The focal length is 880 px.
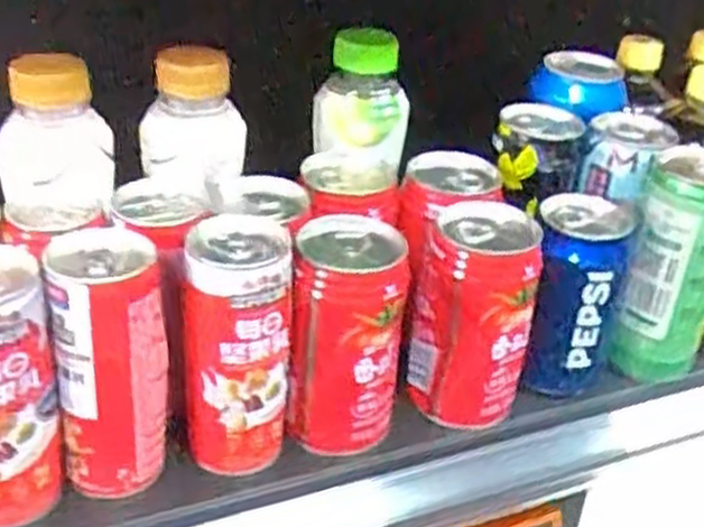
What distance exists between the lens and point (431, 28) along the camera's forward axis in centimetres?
60.3

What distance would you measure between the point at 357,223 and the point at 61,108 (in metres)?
0.169

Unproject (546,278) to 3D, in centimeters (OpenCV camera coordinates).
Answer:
(11.3, 0.9, 51.5)

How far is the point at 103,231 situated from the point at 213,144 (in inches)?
4.17

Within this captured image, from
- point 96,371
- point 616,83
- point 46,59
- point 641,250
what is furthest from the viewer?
point 616,83

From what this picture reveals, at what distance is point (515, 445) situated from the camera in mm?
542

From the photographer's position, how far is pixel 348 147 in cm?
57.6

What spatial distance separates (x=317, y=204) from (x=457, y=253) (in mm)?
88

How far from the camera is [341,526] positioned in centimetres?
50.4

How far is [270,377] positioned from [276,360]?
10mm

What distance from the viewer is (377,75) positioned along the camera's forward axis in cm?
57.4

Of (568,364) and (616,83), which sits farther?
(616,83)

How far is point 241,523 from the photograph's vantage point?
47.3cm

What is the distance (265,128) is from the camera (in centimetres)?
57.7

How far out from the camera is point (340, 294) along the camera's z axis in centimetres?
45.2

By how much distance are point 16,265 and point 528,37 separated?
0.466m

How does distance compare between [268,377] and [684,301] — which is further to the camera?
[684,301]

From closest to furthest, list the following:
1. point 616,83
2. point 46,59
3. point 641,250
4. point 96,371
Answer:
point 96,371 → point 46,59 → point 641,250 → point 616,83

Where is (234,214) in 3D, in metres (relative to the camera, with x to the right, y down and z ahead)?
(-0.061, -0.025, 0.457)

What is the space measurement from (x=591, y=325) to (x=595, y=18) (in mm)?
318

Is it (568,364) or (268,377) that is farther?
(568,364)

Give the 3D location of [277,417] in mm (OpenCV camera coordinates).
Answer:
(-40, 83, 479)

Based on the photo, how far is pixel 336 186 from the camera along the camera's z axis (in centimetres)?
54.0
